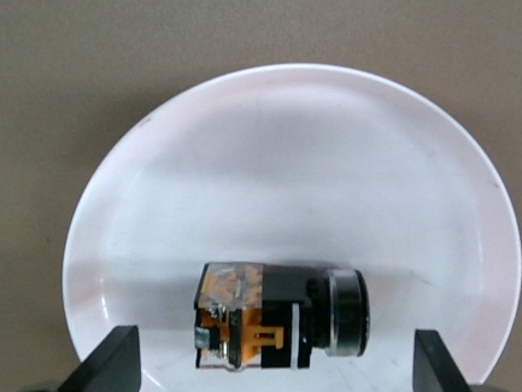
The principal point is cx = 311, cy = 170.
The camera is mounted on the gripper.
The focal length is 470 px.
camera frame (x right, y down, z forward): where is the orange switch relative to the fingertip point, in mm? -> (-1, -5, 11)
